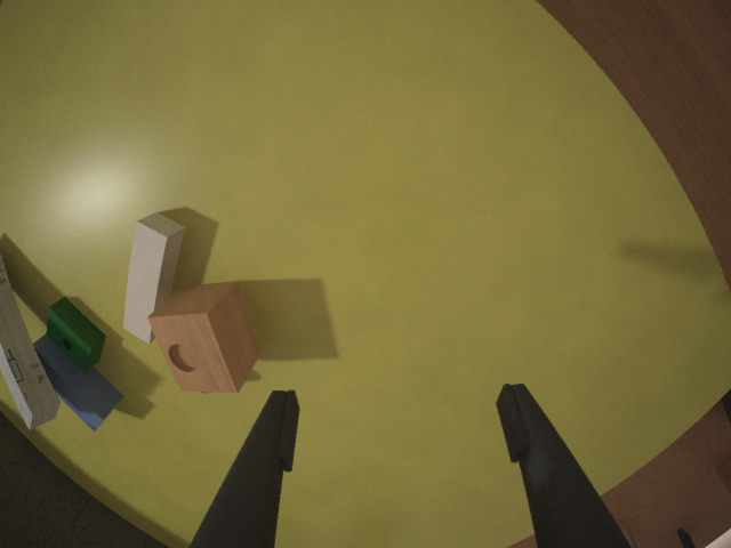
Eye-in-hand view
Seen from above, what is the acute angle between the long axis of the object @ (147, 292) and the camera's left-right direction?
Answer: 65°
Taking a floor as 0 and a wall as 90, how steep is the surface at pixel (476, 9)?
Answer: 0°
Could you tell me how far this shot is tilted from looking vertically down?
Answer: 23°
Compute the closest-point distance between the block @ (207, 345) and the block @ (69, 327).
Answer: 4.6 in
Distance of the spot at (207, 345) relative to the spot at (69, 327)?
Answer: 7.2 in
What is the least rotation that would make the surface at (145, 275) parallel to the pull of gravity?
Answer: 90°
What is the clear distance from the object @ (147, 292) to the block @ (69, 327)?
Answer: 2.5 in
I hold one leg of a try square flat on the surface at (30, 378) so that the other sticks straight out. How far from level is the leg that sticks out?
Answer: 0°
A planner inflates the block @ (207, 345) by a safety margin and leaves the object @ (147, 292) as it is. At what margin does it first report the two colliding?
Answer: 0.4 in
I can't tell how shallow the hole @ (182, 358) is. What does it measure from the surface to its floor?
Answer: 0.2 in
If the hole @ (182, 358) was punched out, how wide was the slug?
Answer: 0.9 in
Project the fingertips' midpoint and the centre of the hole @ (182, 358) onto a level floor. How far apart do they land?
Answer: 6.0 in
